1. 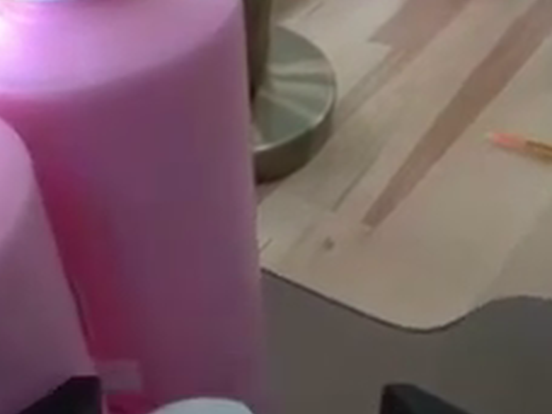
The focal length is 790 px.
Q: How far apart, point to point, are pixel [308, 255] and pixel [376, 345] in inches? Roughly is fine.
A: 2 inches
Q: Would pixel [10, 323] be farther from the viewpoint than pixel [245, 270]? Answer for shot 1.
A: No
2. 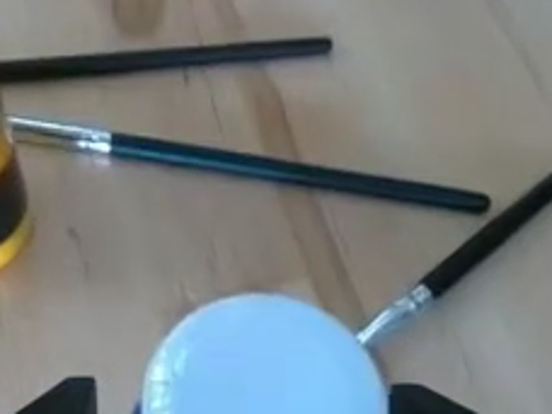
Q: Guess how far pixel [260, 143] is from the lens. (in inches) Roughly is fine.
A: 9 inches
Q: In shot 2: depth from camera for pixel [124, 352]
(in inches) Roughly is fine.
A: 7 inches
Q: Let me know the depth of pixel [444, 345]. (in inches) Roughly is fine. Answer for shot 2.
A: 8 inches
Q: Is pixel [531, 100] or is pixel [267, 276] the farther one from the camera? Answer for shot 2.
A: Pixel [531, 100]
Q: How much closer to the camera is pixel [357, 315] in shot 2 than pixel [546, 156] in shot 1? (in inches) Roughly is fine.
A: 4 inches
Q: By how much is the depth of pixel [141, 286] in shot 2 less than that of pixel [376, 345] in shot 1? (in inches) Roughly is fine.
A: 2 inches
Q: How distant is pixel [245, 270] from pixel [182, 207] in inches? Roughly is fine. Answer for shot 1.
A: 1 inch
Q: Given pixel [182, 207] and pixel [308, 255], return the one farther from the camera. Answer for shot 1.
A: Pixel [308, 255]
